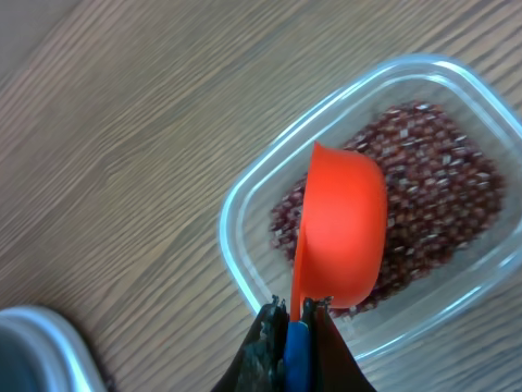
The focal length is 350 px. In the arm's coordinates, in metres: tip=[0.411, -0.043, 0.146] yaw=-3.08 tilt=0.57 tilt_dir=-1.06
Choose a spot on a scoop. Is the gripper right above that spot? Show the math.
Scoop: pixel (340, 222)
Where the gripper would land: (323, 304)
Error right in the picture: about 0.007 m
Error up in the picture: about 0.028 m
Picture right, in the arm's axes = (cos(yaw), sin(yaw)) = (cos(-3.08), sin(-3.08)) = (-0.998, -0.062)
Picture up, in the arm's axes = (-sin(yaw), cos(yaw)) = (0.062, -0.998)
Move = error right * picture right + error up * picture up = 0.007 * (-0.998, -0.062) + 0.028 * (0.062, -0.998) = (-0.005, -0.028) m
Goal = tip + move = (0.411, -0.043) + (-0.005, -0.028) = (0.406, -0.071) m
Length of the move = sqrt((-0.005)^2 + (-0.028)^2) = 0.028 m
Lined up (within 0.02 m)? 0.028 >= 0.02, so no
